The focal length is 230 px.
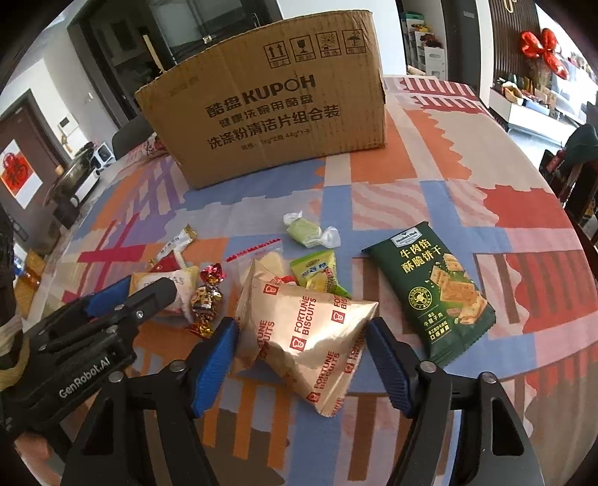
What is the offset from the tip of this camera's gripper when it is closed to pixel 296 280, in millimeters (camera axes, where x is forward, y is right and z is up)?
(19, -5, 22)

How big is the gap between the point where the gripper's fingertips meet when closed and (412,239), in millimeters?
84

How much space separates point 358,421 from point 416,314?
0.217ft

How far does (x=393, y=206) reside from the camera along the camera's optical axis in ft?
0.55

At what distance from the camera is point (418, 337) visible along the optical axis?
0.11 m

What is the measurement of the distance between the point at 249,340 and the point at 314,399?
42 mm

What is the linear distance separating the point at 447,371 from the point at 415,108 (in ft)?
1.12

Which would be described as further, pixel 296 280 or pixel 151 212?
pixel 151 212

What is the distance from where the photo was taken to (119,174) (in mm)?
500

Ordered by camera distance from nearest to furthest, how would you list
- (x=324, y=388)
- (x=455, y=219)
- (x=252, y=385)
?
(x=324, y=388) → (x=252, y=385) → (x=455, y=219)

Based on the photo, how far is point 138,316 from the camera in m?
0.10

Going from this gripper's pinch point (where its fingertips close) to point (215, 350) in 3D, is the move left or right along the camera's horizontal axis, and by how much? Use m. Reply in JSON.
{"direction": "left", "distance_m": 0.037}

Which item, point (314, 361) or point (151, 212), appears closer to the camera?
point (314, 361)

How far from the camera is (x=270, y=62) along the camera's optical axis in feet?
0.45

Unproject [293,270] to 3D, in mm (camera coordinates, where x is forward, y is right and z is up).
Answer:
(155, -6, -8)

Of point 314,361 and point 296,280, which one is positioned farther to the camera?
point 296,280

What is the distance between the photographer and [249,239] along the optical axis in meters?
0.19

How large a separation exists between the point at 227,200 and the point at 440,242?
0.20 metres

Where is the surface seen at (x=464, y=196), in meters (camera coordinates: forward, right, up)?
(0.157, 0.138, 0.053)

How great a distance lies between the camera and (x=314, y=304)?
10.6 cm

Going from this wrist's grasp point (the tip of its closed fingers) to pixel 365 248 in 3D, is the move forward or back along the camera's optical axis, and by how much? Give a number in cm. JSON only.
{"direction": "forward", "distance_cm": 2.2}

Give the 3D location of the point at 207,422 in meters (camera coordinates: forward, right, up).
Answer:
(0.112, -0.061, -0.106)

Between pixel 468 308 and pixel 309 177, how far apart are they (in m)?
0.18

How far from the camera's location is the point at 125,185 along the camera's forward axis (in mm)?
398

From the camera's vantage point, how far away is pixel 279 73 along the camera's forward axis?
146 mm

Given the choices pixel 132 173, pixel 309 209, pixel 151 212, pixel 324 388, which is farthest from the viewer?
pixel 132 173

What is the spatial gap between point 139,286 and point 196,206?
12.3 cm
